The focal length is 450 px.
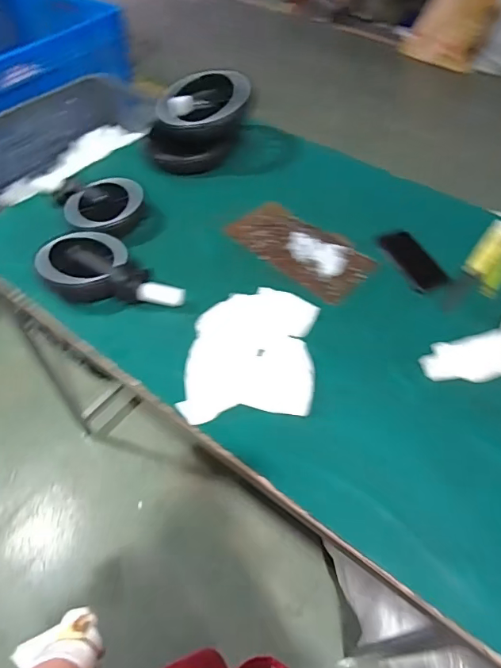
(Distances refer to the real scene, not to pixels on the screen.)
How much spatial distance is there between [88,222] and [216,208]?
1.136ft

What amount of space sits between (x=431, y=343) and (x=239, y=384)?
33.0 cm

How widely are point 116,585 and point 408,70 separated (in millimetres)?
2323

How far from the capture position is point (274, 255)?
0.885 m

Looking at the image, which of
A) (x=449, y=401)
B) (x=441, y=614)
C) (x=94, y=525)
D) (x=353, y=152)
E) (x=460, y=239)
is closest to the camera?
(x=441, y=614)

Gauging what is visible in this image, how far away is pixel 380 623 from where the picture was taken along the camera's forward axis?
919mm

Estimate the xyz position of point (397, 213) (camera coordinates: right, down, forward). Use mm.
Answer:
(324, -264, 986)

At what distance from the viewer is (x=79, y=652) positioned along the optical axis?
1.648ft

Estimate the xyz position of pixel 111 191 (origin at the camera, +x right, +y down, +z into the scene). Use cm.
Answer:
(-28.7, -29.4, 92.5)

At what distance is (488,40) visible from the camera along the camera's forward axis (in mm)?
2271

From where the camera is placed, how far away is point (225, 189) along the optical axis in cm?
111.4

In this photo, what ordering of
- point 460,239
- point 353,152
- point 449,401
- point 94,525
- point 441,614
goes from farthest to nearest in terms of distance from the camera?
point 353,152 > point 94,525 > point 460,239 > point 449,401 > point 441,614

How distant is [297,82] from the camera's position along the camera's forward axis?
91.88 inches

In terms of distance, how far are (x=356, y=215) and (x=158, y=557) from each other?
3.330ft

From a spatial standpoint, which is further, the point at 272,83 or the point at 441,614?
the point at 272,83

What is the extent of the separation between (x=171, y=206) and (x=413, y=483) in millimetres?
828

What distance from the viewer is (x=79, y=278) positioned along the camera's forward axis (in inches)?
31.13

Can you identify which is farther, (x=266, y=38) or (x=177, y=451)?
(x=266, y=38)

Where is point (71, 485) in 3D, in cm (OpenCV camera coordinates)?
(-52.6, 44.4, 131.9)

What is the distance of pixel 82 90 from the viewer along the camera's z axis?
5.094 ft

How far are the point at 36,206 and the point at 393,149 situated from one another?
1.660 m

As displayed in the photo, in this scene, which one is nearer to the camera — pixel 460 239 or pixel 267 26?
pixel 460 239

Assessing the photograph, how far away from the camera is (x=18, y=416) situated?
1380 mm
